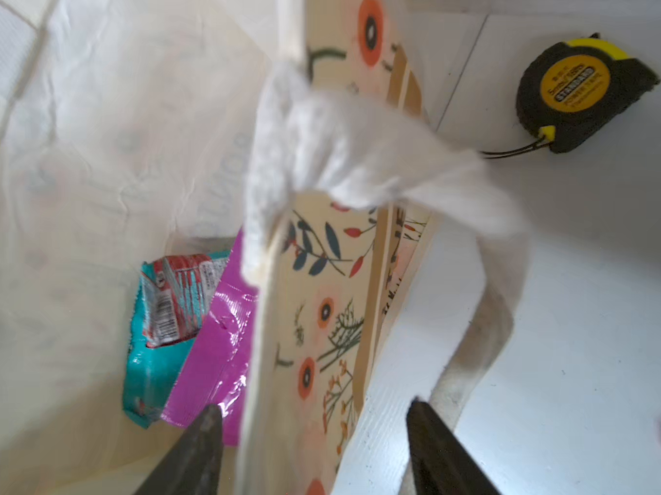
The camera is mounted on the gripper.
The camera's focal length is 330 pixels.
Operator: How far do you reckon the tape measure located at (580, 89) is from the teal-and-red packet located at (171, 315)?
Options: 26.0 inches | 13.5 inches
Robot: 13.5 inches
Operator: what is distance of the teal-and-red packet located at (171, 315) to the camera
Options: 6.7 inches | 19.1 inches | 9.5 inches | 13.5 inches
Robot: 9.5 inches
Operator: What's farther from the viewpoint: the purple packet located at (222, 346) or the tape measure located at (580, 89)?
Options: the purple packet | the tape measure
Robot: the tape measure
